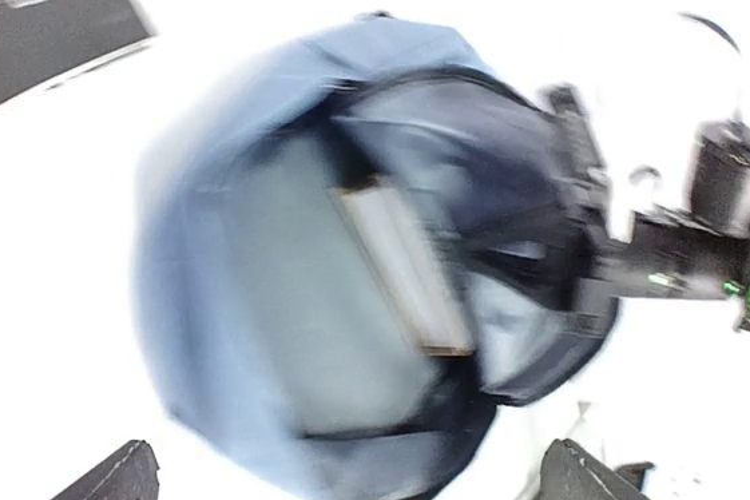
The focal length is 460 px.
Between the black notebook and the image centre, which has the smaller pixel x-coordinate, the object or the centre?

the object

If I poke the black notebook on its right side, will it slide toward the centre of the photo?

no

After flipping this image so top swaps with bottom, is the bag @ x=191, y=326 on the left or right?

left

